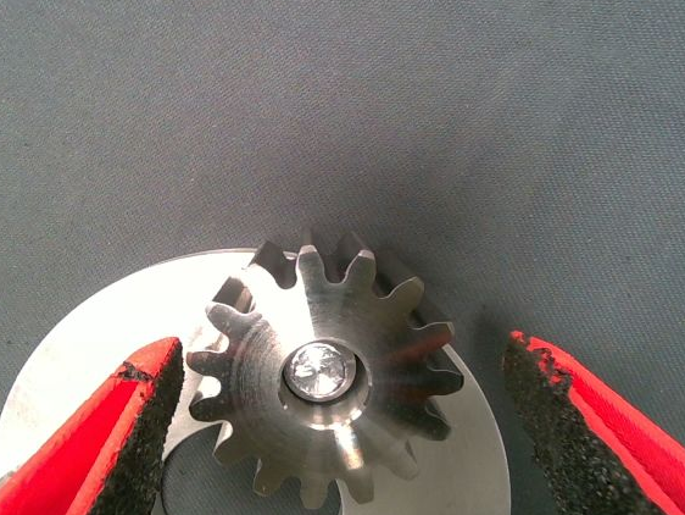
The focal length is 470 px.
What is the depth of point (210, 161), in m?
0.12
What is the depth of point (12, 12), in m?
0.11
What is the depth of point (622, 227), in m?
0.12
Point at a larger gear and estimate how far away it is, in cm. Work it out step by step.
Location: (324, 375)
Endpoints: (219, 293), (409, 440)
Apparent size = sqrt((409 - 219)^2 + (440 - 293)^2) = 240 px
True size: about 4.5 cm
Distance = focal length * true size / apparent size = 470 * 4.5 / 240 = 8.8 cm
